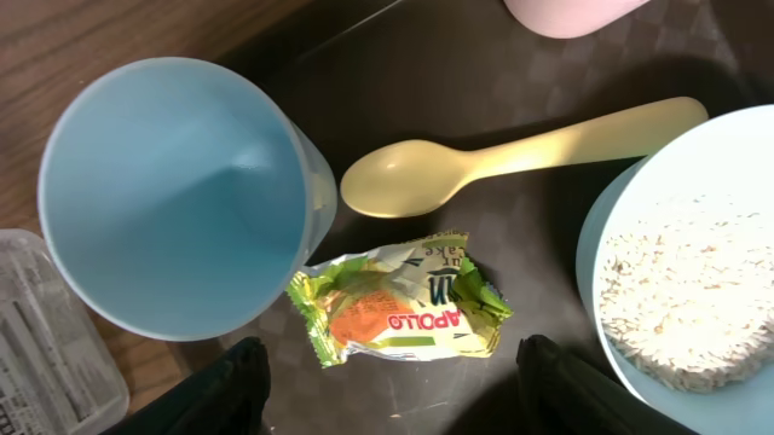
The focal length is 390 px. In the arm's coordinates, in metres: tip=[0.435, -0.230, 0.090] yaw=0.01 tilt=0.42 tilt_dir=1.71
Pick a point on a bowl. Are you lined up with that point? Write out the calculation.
Bowl: pixel (716, 161)
Spot straight below the gripper: (395, 300)
Offset right in the picture ≈ 0.123 m
Offset up in the picture ≈ 0.055 m
Picture right, in the arm's axes = (cos(yaw), sin(yaw)) = (cos(0.01), sin(0.01)) = (1.000, 0.010)
Picture up, in the arm's axes = (-sin(yaw), cos(yaw)) = (-0.010, 1.000)
Move = offset right · picture right + offset up · picture up = 0.123 · (1.000, 0.010) + 0.055 · (-0.010, 1.000) = (0.122, 0.056) m
New position = tip + move = (0.435, -0.230) + (0.122, 0.056) = (0.557, -0.174) m
Distance to move = √(0.122² + 0.056²) = 0.134 m
Lined up (within 0.02 m)? 0.134 ≥ 0.02, so no
